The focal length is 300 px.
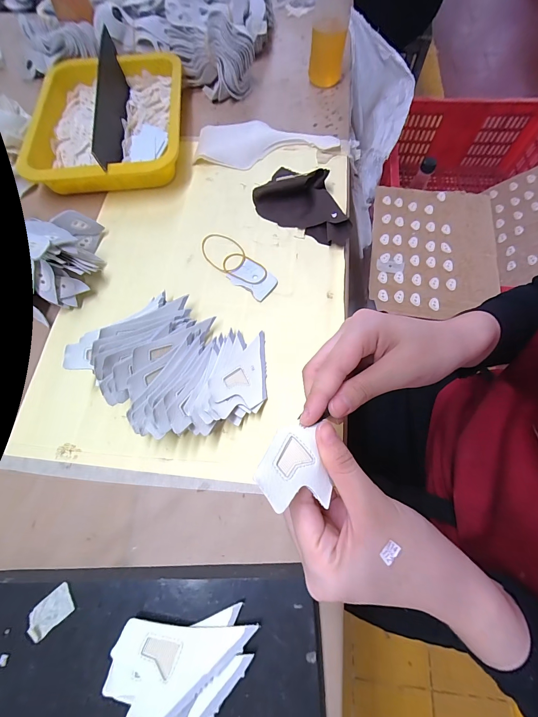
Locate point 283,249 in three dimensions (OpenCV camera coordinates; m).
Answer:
(0.018, -0.130, 0.353)

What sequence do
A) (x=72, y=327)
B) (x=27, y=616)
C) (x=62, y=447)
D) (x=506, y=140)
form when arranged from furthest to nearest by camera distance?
(x=506, y=140) → (x=72, y=327) → (x=62, y=447) → (x=27, y=616)

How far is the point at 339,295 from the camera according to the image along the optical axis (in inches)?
12.78

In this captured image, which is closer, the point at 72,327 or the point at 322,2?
the point at 72,327

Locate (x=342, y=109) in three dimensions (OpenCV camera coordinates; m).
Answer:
(0.110, -0.372, 0.442)

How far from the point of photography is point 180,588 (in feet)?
0.71

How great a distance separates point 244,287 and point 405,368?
0.20 m

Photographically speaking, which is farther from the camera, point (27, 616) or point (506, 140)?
point (506, 140)

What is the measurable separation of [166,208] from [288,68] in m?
0.35

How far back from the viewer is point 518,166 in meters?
0.84

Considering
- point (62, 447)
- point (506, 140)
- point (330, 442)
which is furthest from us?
point (506, 140)

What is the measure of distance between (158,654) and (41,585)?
4.01 inches

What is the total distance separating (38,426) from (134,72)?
0.53 m

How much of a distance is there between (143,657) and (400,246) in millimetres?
683

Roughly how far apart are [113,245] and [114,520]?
1.002 feet

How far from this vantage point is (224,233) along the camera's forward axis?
1.192 feet

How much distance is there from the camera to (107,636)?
204 millimetres

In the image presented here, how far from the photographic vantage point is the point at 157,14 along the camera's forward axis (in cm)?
47.7

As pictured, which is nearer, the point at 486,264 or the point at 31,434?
the point at 31,434

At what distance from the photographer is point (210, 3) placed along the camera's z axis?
1.567 feet

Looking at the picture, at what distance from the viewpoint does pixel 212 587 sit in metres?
0.22

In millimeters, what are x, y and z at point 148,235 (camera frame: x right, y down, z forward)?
(-149, -153, 367)

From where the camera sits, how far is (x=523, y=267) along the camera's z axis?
67.7 cm
